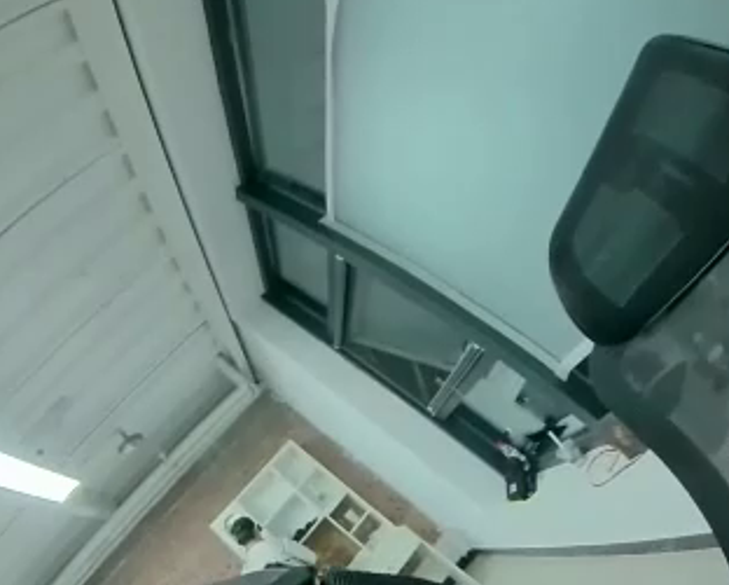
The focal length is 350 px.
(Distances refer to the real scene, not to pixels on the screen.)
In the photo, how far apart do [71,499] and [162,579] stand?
1.08 meters

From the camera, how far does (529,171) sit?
3.552 ft

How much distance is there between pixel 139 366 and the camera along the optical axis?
87.28 inches

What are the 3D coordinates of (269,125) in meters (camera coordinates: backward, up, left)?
(-1.738, 0.844, 0.441)

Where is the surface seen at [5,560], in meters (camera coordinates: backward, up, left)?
(-1.396, -1.903, 2.831)

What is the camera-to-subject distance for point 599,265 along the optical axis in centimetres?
40.6

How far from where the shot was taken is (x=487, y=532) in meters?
2.04

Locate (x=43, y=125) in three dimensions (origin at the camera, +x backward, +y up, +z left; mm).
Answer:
(-1159, 809, 1284)

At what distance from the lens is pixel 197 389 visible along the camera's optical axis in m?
2.95

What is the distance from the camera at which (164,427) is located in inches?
108.64

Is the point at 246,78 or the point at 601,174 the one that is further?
the point at 246,78

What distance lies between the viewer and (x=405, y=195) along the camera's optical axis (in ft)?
4.70

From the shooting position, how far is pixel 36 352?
1.47 m

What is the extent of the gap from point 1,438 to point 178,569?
186.3 cm

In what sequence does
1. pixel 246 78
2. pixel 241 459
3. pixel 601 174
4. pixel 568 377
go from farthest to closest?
pixel 241 459 → pixel 246 78 → pixel 568 377 → pixel 601 174

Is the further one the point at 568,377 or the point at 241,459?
the point at 241,459

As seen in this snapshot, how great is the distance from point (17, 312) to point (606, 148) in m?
2.19

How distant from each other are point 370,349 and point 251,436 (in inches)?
61.02

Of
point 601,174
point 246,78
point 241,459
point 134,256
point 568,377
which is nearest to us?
point 601,174

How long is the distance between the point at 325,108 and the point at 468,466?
204.9 cm

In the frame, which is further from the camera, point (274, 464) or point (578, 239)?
point (274, 464)

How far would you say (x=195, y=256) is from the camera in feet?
6.82

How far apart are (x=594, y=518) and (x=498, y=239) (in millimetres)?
1252
